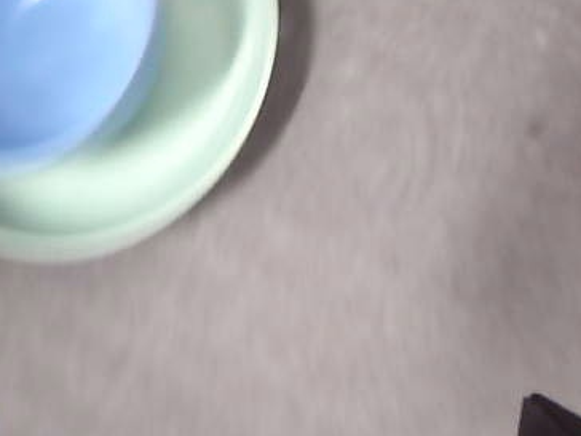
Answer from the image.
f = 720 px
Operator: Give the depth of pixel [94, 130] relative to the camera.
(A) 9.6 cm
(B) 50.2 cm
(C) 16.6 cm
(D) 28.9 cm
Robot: D
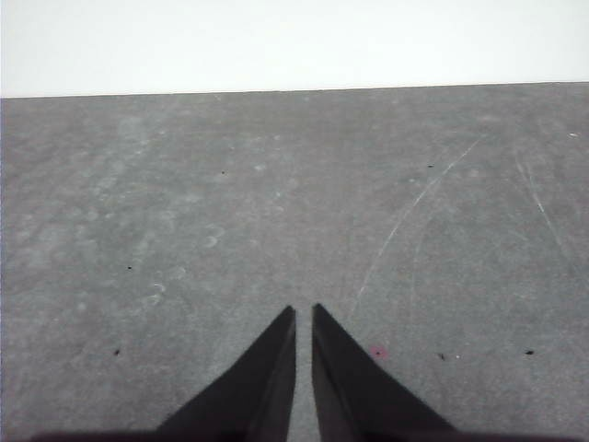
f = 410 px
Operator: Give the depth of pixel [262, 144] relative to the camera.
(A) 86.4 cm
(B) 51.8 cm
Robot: B
